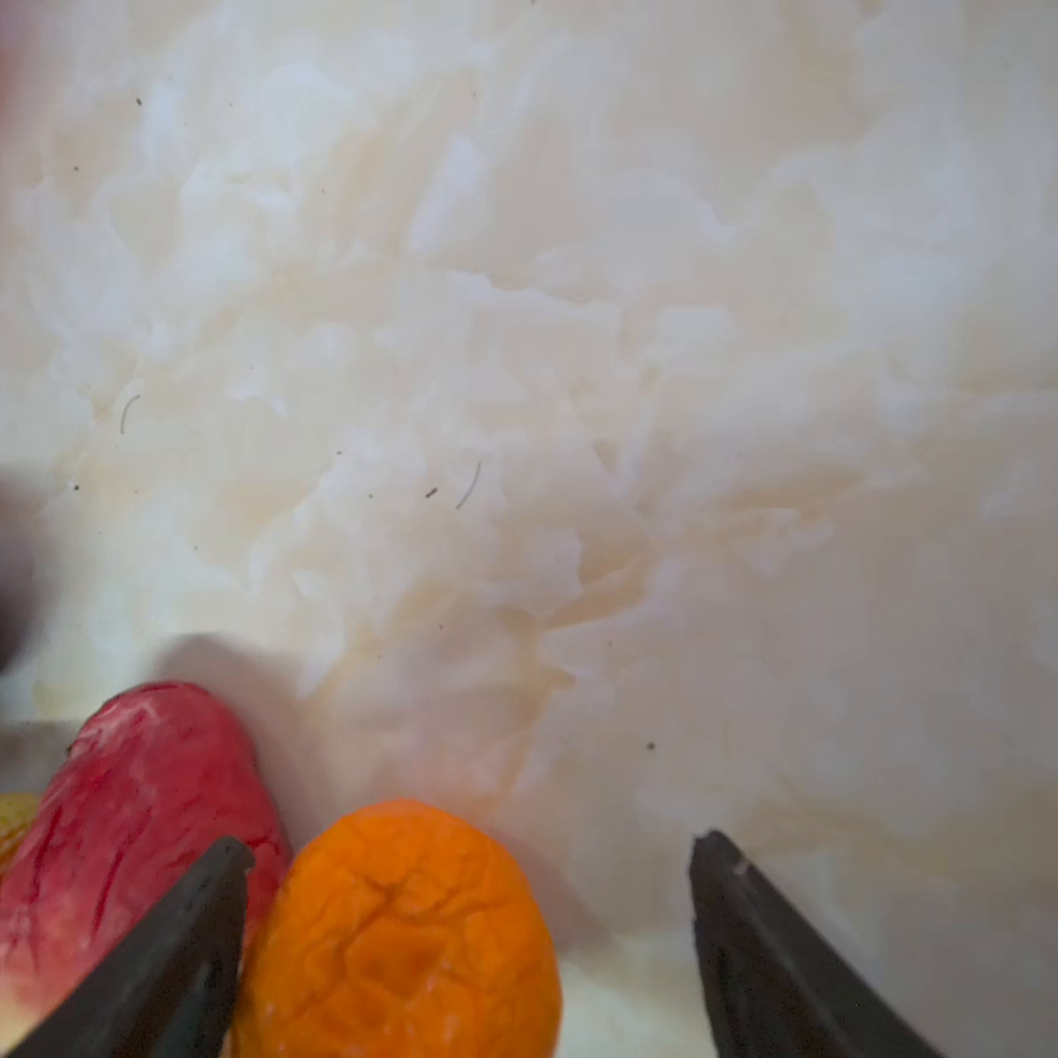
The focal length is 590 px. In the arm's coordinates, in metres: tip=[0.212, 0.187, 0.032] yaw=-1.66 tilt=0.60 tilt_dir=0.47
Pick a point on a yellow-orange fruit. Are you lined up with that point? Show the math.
Yellow-orange fruit: pixel (460, 957)
Spot straight below the gripper: (456, 869)
Error right in the picture ≈ 0.004 m
Error up in the picture ≈ -0.007 m
Picture right, in the arm's axes = (cos(yaw), sin(yaw)) = (cos(-1.66), sin(-1.66)) = (-0.089, -0.996)
Picture up, in the arm's axes = (-sin(yaw), cos(yaw)) = (0.996, -0.089)
Move = error right * picture right + error up * picture up = 0.004 * (-0.089, -0.996) + (-0.007) * (0.996, -0.089) = (-0.007, -0.003) m
Goal = tip + move = (0.212, 0.187) + (-0.007, -0.003) = (0.205, 0.184) m
Length of the move = sqrt((-0.007)^2 + (-0.003)^2) = 0.008 m
Lined up (within 0.02 m)? 0.008 < 0.02, so yes
